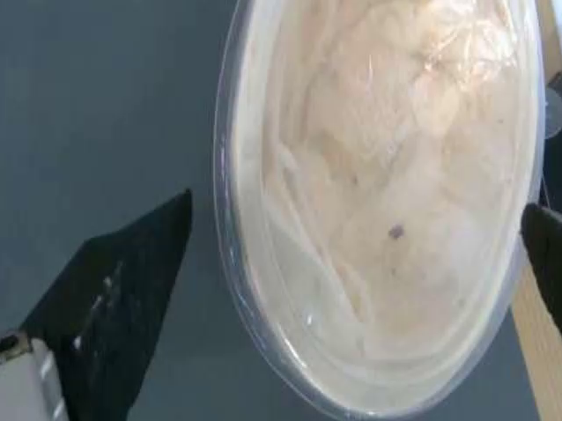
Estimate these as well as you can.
So which is further, the point at <8, 111> or the point at <398, 38>? Reply in plain English.
=> The point at <398, 38>.
quick check: the point at <32, 341> or the point at <161, 364> closer to cam? Reply in plain English.
=> The point at <32, 341>, it seems.
need distance the point at <160, 276> to the point at <520, 26>
Reply in plain English.
=> I'd say 18.0 cm.
